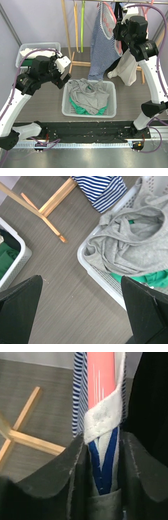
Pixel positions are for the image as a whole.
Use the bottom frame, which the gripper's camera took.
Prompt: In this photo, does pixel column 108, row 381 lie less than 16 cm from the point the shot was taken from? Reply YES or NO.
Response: YES

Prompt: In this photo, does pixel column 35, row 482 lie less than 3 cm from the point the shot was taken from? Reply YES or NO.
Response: NO

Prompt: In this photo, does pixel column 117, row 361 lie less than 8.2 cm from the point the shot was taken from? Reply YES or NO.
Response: NO

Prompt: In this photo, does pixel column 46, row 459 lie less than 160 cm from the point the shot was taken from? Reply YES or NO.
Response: YES

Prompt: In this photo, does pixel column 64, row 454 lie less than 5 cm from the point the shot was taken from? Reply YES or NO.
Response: NO

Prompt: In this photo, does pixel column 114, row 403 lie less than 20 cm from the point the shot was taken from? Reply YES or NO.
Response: YES

